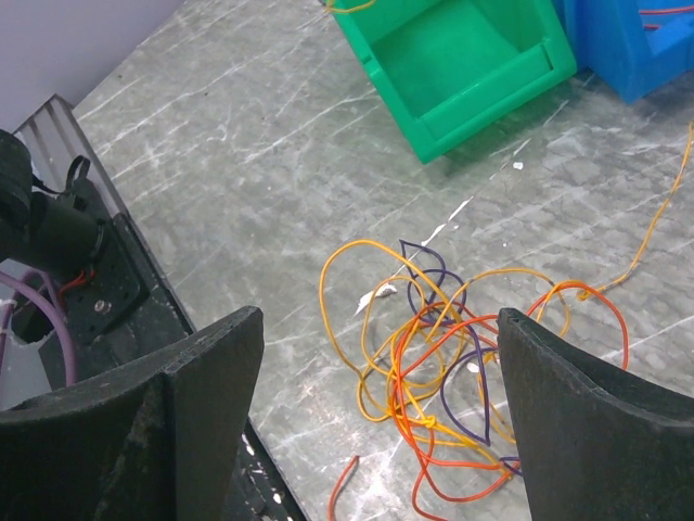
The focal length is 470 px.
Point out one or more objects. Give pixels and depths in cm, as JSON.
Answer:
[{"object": "grey marble tabletop", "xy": [253, 163], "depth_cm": 43.6}]

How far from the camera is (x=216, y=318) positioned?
381mm

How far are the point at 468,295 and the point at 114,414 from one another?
0.247 metres

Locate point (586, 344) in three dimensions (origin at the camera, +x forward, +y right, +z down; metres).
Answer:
(0.253, 0.135, 0.047)

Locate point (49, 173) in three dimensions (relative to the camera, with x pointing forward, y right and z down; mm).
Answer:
(579, -343, -101)

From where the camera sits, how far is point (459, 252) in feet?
1.018

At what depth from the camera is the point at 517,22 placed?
322 mm

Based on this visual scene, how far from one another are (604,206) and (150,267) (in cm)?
37.2

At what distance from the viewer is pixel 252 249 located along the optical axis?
0.394 metres

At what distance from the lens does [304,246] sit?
37.1 centimetres

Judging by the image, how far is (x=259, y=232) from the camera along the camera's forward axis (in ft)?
1.305

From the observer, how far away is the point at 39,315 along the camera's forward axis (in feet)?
1.540

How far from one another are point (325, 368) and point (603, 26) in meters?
0.272

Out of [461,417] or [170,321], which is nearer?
[461,417]

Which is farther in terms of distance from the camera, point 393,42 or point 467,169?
point 393,42

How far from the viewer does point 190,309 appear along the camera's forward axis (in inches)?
15.66

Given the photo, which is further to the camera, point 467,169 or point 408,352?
point 467,169

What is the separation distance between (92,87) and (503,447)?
2.238 feet
